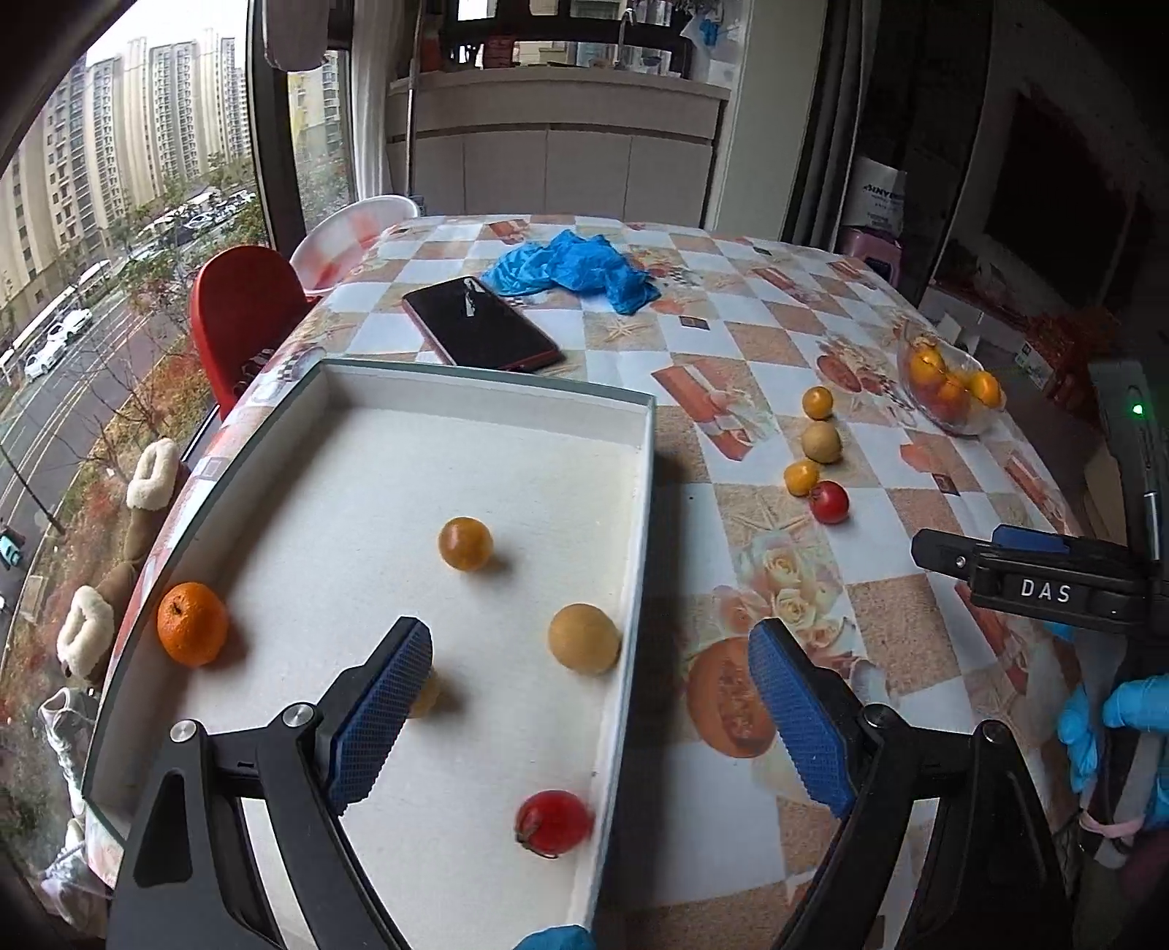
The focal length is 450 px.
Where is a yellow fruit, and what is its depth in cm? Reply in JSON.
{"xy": [466, 543], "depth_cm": 17.7}
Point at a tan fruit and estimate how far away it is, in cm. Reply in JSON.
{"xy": [583, 638], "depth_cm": 15.4}
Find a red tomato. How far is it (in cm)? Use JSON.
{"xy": [554, 821], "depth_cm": 11.5}
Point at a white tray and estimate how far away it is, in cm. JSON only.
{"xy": [483, 381], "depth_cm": 23.6}
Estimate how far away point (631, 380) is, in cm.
29.6
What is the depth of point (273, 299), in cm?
71.0
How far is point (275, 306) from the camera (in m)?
0.721
